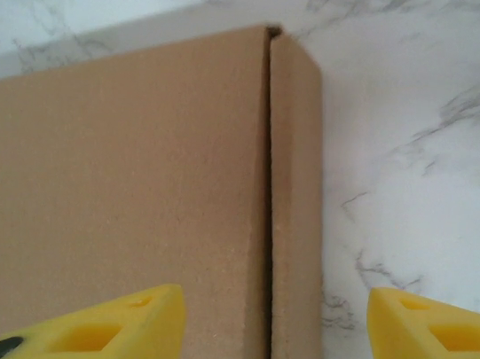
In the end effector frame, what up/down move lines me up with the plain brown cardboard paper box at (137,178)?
up by 5 mm
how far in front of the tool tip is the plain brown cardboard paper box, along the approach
~63 mm
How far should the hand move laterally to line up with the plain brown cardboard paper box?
left by 60 mm
